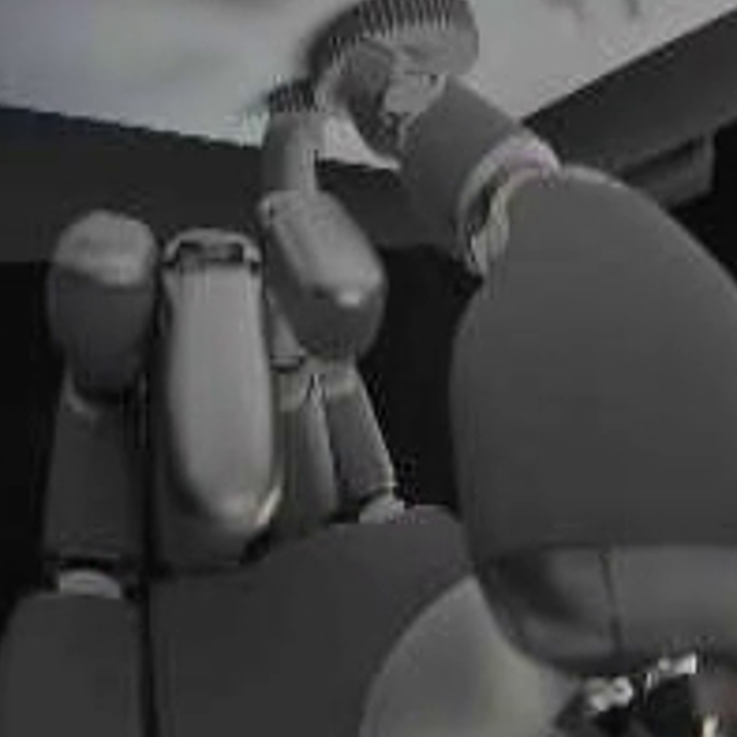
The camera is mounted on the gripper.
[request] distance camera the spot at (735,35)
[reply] I'd say 9.2 inches.
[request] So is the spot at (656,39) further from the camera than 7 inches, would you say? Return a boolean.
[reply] true
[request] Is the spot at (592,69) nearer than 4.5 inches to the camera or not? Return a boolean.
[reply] false
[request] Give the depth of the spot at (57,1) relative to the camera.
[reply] Depth: 3.8 inches.
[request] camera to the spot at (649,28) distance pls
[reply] 7.8 inches from the camera.
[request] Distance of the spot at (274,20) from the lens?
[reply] The camera is 5.2 inches from the spot at (274,20).
